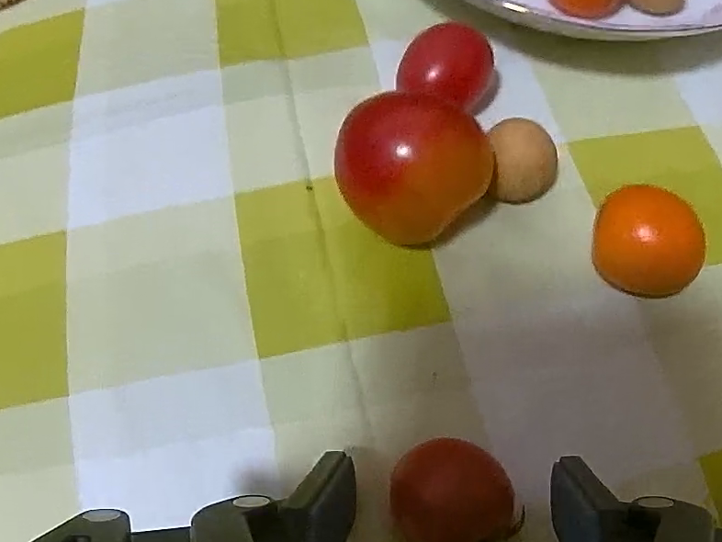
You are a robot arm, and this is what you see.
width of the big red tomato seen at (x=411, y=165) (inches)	1.6
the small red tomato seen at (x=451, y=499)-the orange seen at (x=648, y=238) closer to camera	small red tomato
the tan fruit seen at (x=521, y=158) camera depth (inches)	7.9
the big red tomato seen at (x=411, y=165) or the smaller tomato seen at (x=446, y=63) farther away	smaller tomato
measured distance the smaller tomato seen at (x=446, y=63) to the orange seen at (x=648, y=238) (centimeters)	8.3
